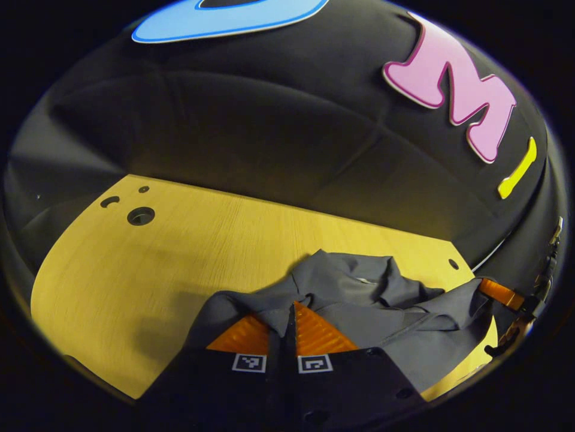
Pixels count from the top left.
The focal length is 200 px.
pixel x=395, y=307 depth from viewpoint: 25.4 centimeters.
distance pixel x=317, y=194 to pixel x=272, y=144: 14.7 centimeters.
pixel x=277, y=203 depth value: 40.8 centimeters.
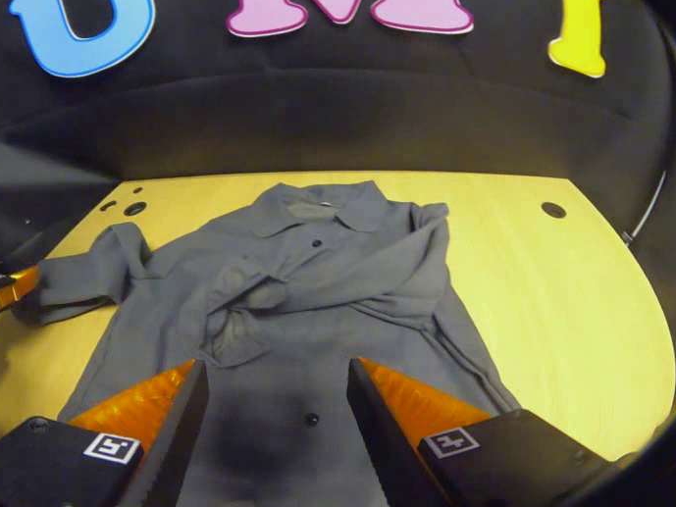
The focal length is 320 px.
the grey button-up shirt at x=319, y=283 depth from viewpoint: 36.8 centimeters.
distance pixel x=444, y=377 to the grey button-up shirt at x=319, y=283: 18.7 centimeters.
pixel x=336, y=152 depth value: 56.6 centimeters.
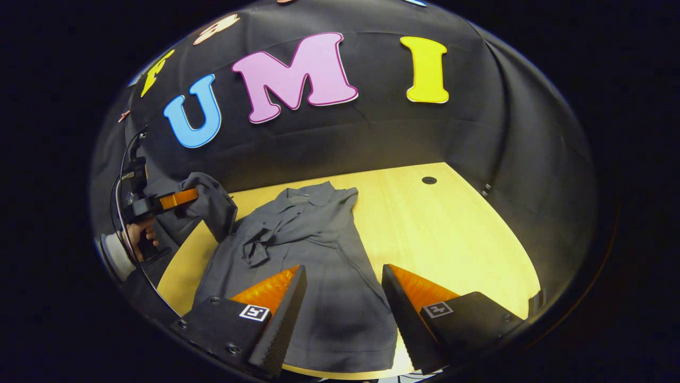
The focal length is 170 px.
the light wooden table at x=451, y=223 depth from viewpoint: 34.2 centimeters.
distance the light wooden table at x=451, y=223 to the shirt at x=324, y=266: 31.4 centimeters.
pixel x=240, y=148 depth value: 55.5 centimeters.
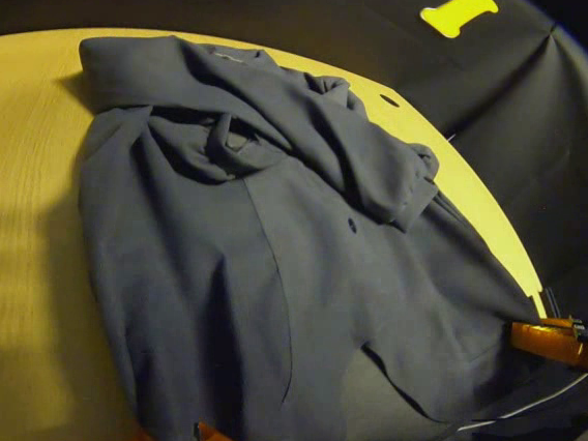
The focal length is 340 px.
pixel x=118, y=90 depth from viewpoint: 24.3 centimeters.
distance the garment at x=287, y=258 to pixel x=2, y=90: 37.7 centimeters.
the garment at x=287, y=258 depth value: 20.6 centimeters.
